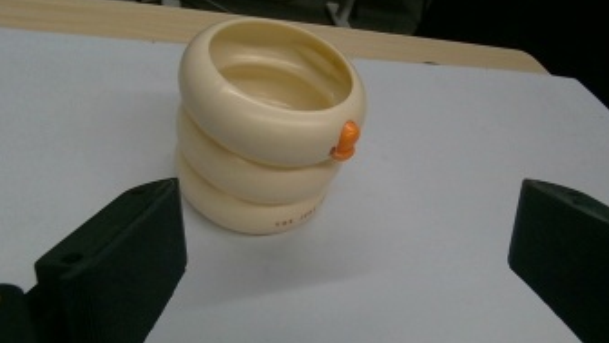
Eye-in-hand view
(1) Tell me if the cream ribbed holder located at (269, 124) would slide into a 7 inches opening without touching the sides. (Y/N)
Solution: Y
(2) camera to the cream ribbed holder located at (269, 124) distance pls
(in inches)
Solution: Around 7.2 inches
